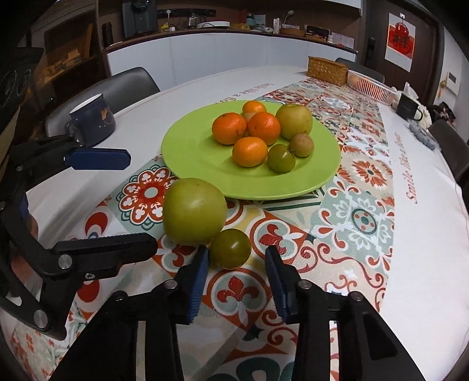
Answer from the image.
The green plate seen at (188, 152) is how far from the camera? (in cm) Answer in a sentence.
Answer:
The camera sees the green plate seen at (188, 152) at a depth of 19.3 cm.
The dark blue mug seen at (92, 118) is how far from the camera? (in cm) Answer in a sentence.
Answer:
The camera sees the dark blue mug seen at (92, 118) at a depth of 21.7 cm.
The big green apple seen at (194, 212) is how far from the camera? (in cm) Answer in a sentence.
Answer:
The camera sees the big green apple seen at (194, 212) at a depth of 10.7 cm.
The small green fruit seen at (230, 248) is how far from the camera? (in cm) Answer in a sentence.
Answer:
The camera sees the small green fruit seen at (230, 248) at a depth of 11.0 cm.
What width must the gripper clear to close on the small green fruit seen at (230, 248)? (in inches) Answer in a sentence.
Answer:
For the small green fruit seen at (230, 248), the width is 1.0 in.
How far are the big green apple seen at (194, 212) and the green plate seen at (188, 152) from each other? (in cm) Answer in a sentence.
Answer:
Measured in 3D, the distance from the big green apple seen at (194, 212) to the green plate seen at (188, 152) is 10.9 cm.
